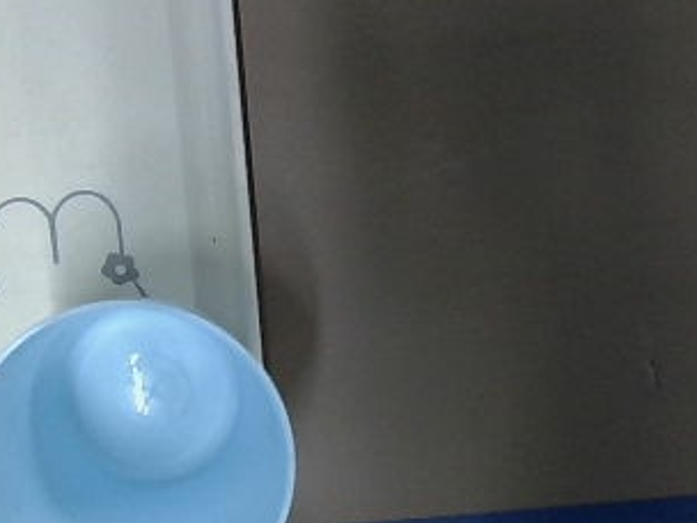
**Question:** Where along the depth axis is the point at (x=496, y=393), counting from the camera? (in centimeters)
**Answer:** 32.8 centimetres

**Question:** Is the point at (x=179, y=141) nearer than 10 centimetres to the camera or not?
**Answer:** No

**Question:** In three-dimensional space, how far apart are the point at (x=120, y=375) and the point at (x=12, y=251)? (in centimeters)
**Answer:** 4.9 centimetres

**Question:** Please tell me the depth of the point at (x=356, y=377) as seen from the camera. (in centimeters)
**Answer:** 32.3 centimetres

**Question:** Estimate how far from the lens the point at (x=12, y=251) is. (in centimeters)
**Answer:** 30.7 centimetres

